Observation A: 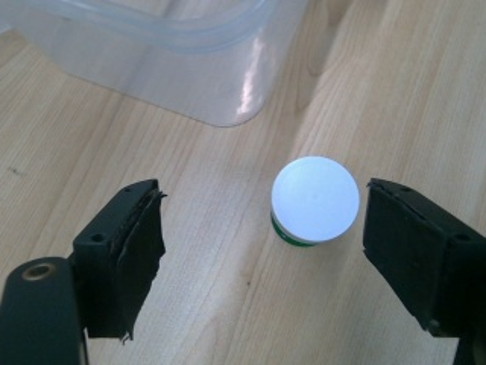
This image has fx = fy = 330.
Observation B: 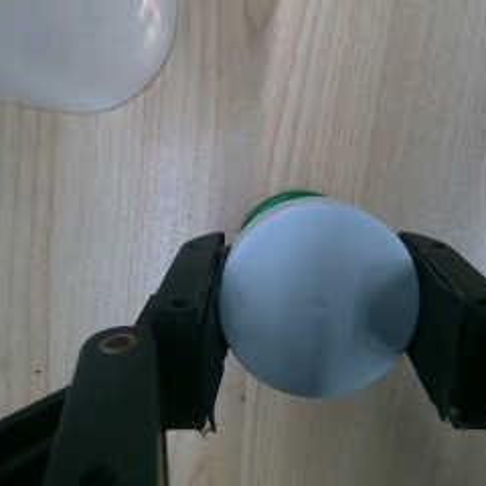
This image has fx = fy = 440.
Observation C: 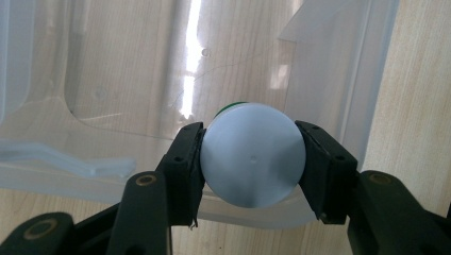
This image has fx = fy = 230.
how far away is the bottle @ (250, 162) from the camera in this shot Approx. 8.6 centimetres
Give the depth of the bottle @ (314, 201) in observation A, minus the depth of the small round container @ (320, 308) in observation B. 6.6 centimetres
